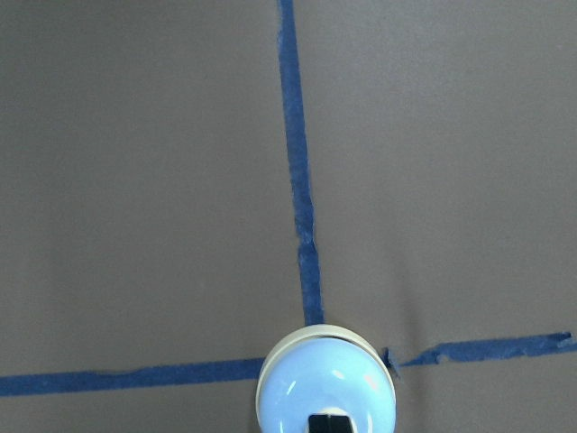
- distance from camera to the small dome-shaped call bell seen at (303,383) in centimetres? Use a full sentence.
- Measured from the camera, the small dome-shaped call bell seen at (303,383) is 16.8 cm away.
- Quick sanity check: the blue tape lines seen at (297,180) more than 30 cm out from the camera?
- no
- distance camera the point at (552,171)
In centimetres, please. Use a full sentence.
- Along the camera's viewing axis, the point at (552,171) is 20.8 cm out.
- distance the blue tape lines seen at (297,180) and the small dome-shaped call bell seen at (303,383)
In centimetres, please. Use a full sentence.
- The distance from the blue tape lines seen at (297,180) to the small dome-shaped call bell seen at (303,383) is 9.5 cm.
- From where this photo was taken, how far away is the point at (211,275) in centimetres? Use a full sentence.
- From the viewpoint of this photo, the point at (211,275) is 20.7 cm away.
